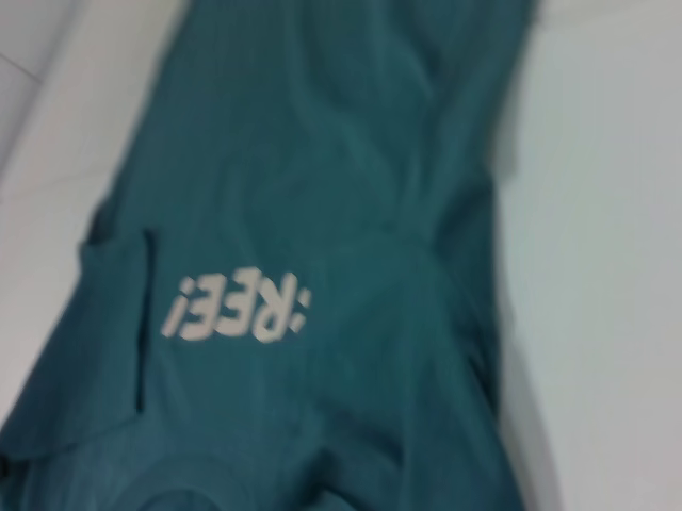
What is the distance between the camera and the surface at (465, 361) in metres?

0.333

How far from the surface at (510, 458) is the surface at (635, 302) in metres?

0.095

Is the camera closer to the surface at (214, 338) than to the surface at (153, 175)?

Yes.

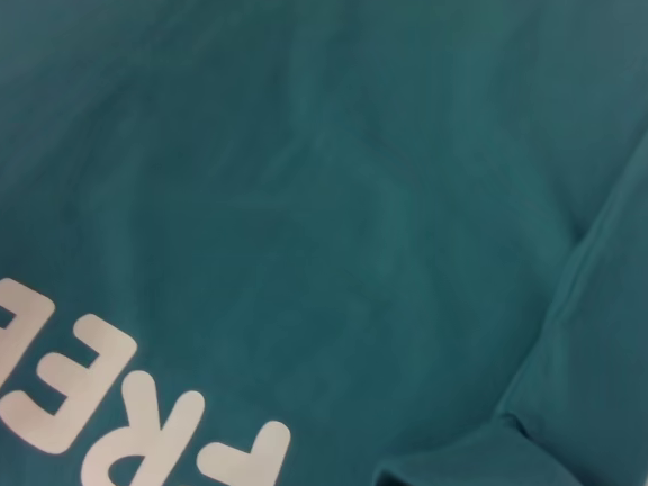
What is the distance between the camera and the surface at (269, 250) in metres?

0.306

How far from the surface at (489, 262) is the surface at (269, 250) in metres?

0.098

Is the camera closer to the surface at (489, 262) than to the surface at (331, 62)?

Yes.

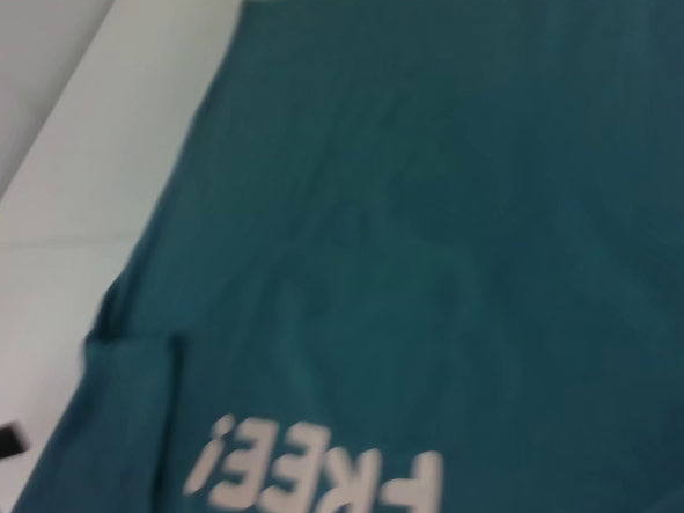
What is the distance between the camera and the surface at (291, 214) in metres?

0.540

How far from the surface at (156, 20) is the surface at (436, 385) in metres?

0.705

Is the camera closer to the surface at (86, 454) than to the surface at (389, 292)?

No.

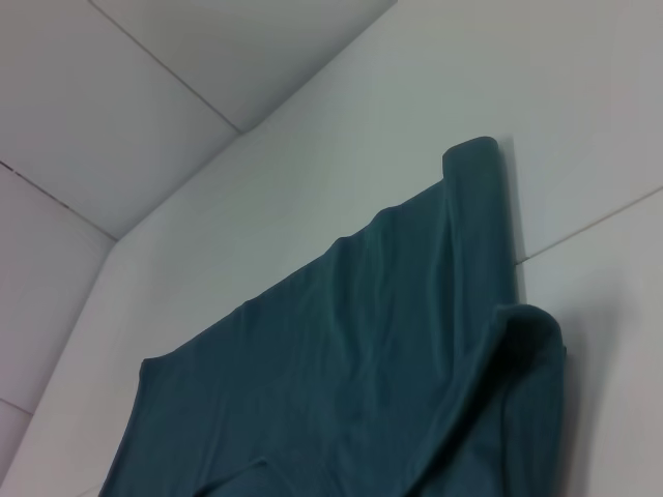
What is the distance between the camera and the surface at (422, 309) in metres?

0.438

How far from the surface at (610, 276) is the surface at (347, 225) in metres?

0.293

Is the camera closer to the surface at (215, 381) than to the surface at (614, 149)?

No.

